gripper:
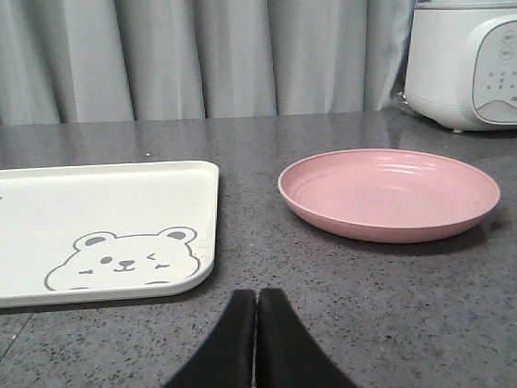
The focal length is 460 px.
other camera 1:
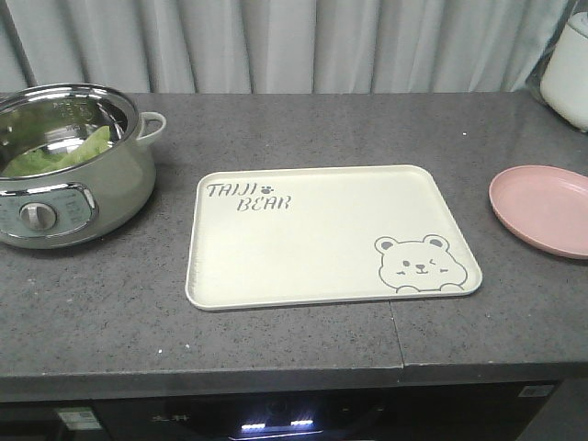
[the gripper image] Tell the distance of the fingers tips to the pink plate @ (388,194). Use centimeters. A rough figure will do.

roughly 37 centimetres

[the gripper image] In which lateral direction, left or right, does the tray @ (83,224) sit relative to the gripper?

My answer: left.

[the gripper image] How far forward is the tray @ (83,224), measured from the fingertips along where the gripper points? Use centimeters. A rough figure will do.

30 centimetres forward.

